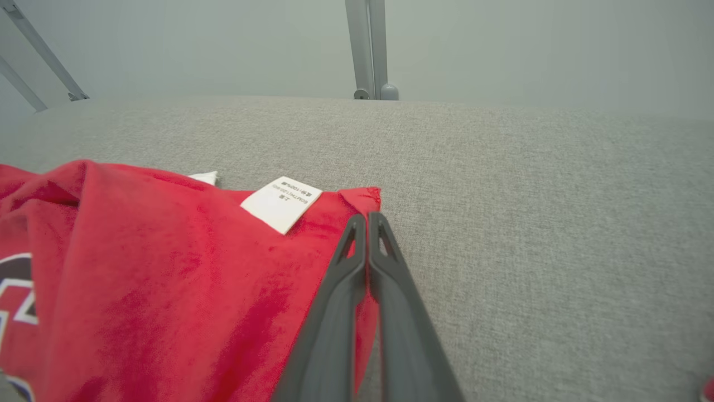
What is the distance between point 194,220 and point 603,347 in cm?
19.2

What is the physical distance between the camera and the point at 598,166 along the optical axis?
18.6 cm

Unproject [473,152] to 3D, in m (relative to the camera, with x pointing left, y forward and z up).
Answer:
(-0.090, 0.209, 0.037)

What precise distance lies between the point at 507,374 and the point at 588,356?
35 mm

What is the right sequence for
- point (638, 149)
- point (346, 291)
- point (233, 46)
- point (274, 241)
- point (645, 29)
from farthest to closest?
1. point (233, 46)
2. point (645, 29)
3. point (638, 149)
4. point (274, 241)
5. point (346, 291)

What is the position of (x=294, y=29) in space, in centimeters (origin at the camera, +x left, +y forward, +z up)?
(12.4, 55.7, 35.2)

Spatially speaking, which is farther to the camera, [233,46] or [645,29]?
[233,46]

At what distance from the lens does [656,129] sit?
0.712 ft

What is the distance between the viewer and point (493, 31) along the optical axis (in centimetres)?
46.8

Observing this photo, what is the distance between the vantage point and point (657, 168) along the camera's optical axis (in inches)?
7.12

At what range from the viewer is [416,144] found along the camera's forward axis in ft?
0.738

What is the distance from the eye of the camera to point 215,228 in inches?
5.25

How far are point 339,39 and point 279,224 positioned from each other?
20.91 inches

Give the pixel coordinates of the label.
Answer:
(281, 204)

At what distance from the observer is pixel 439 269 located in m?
0.143

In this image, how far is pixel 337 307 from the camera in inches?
2.63

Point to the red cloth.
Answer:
(167,268)

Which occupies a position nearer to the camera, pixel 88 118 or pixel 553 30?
pixel 88 118

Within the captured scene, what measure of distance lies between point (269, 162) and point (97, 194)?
123 millimetres
